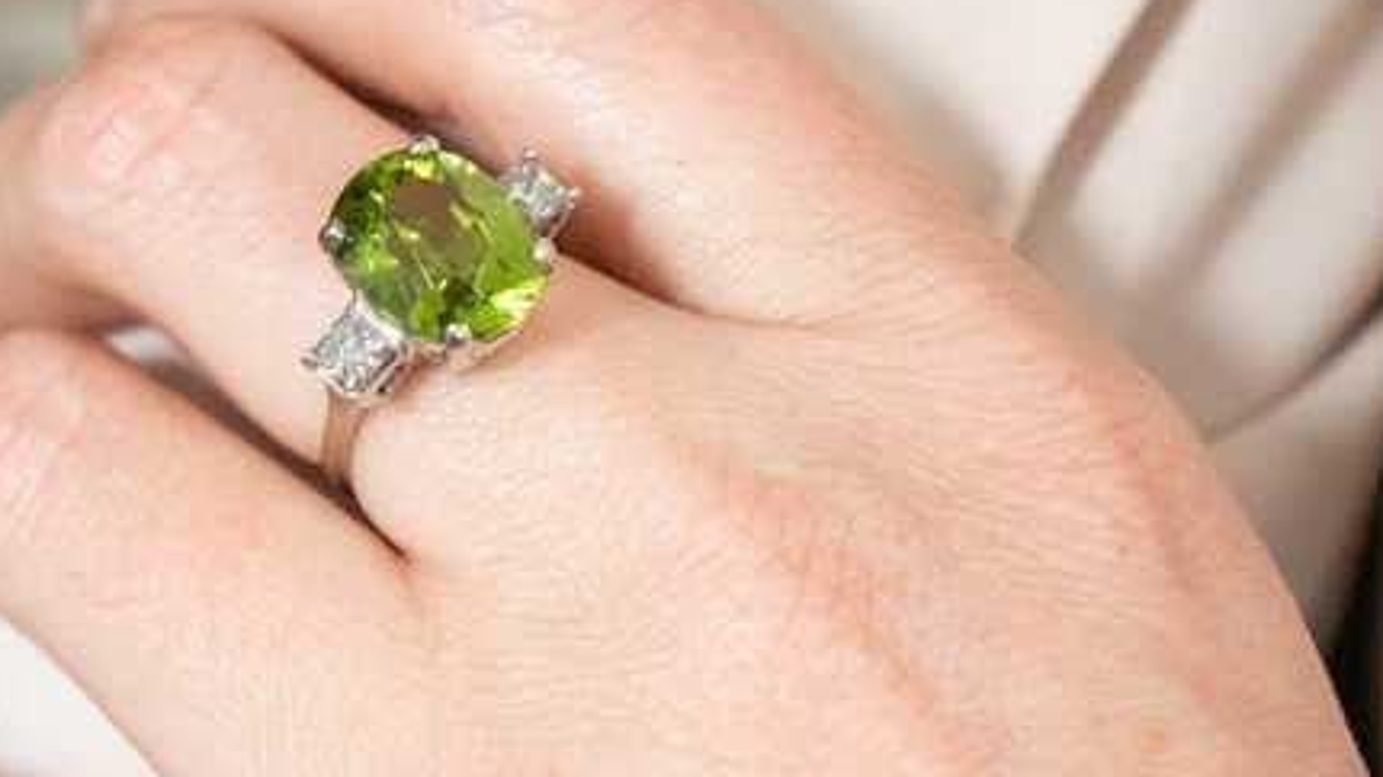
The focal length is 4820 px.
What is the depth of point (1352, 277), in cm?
28.4
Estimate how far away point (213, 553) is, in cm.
25.5
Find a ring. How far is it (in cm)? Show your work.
Position in the image: (428, 274)
Edges: (319, 467), (518, 155)
Size in pixels = √((518 − 319)² + (467 − 155)²) = 370 px
Actual size ≈ 1.9 cm
Depth = focal length × actual size ÷ size in pixels = 4820 × 1.9 ÷ 370 = 24.8 cm
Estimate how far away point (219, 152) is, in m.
0.262
